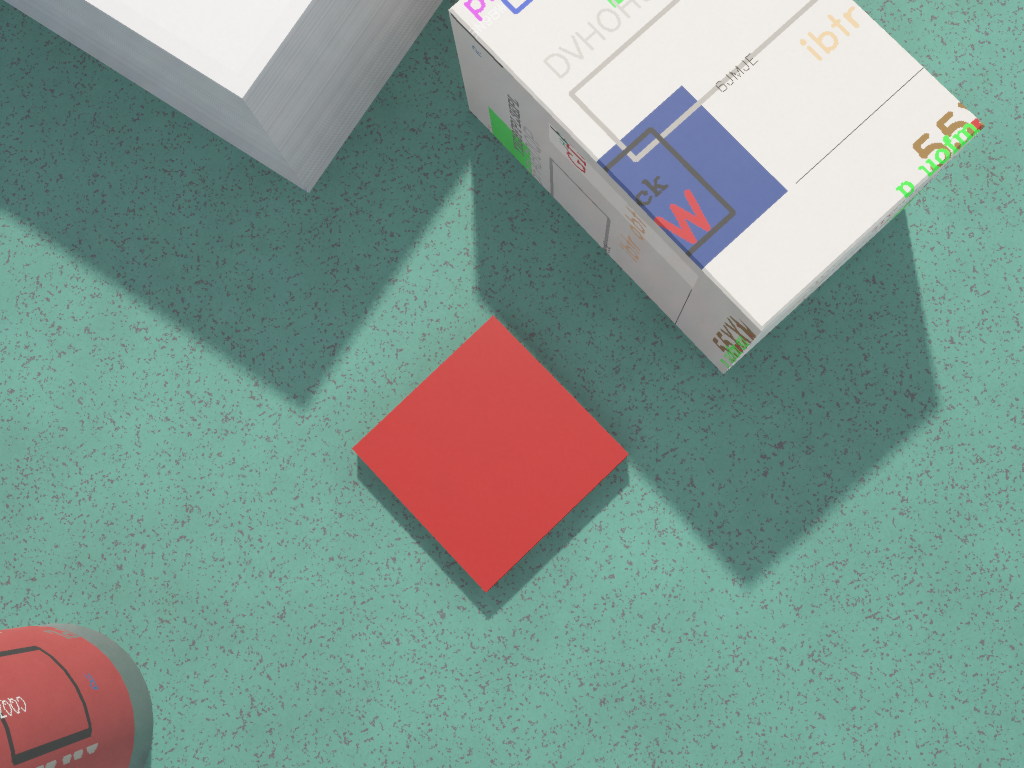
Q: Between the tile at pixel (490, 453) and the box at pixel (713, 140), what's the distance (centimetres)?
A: 11.3
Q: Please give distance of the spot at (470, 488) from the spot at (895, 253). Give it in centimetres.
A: 15.1
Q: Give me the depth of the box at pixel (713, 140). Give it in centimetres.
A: 28.3
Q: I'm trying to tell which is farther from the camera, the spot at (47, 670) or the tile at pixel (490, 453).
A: tile at pixel (490, 453)
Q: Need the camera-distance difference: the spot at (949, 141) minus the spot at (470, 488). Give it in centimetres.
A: -5.1
